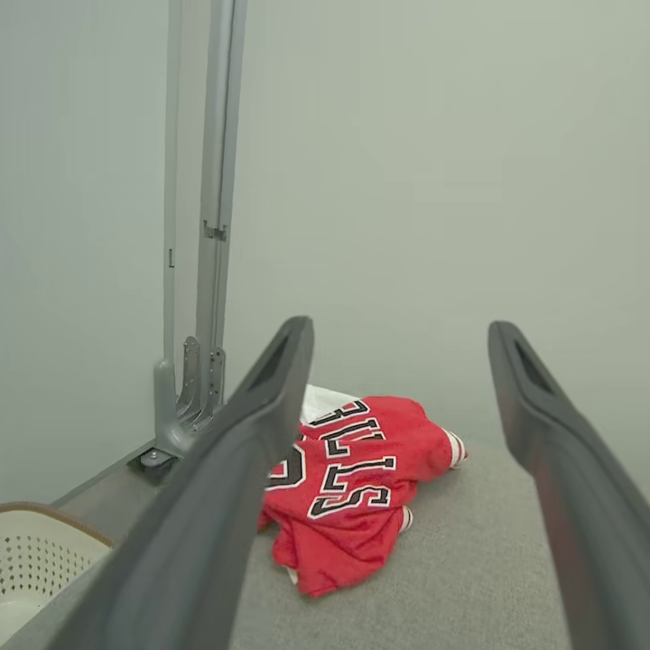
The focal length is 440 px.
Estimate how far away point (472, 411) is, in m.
0.721
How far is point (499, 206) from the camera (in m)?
0.622
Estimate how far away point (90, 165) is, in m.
0.593
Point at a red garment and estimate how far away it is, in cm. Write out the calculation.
Location: (372, 448)
Opposite edges: (287, 567), (413, 402)
Size in the image = sqrt((413 - 287)^2 + (567 - 402)^2) = 208 px
Real size ≈ 18.1 cm
Depth = focal length * real size / size in the image = 440 * 18.1 / 208 = 38.3 cm
